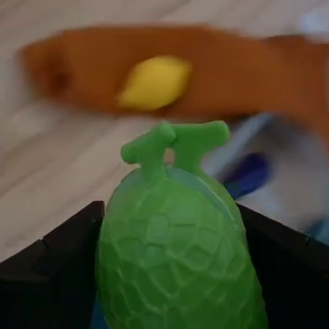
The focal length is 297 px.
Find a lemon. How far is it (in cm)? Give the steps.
Location: (156, 81)
Endpoints: (149, 110), (159, 57)
Size in pixels = √((159 - 149)² + (110 - 57)²) = 54 px
Physical size ≈ 4.6 cm
Distance from the camera = focal length × physical size / size in pixels = 297 × 4.6 / 54 = 25.3 cm
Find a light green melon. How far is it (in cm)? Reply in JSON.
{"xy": [177, 241], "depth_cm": 7.1}
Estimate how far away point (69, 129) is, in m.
0.263
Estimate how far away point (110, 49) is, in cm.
26.1
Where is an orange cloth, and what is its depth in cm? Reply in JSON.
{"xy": [255, 67], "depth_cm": 27.4}
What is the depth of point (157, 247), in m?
0.071
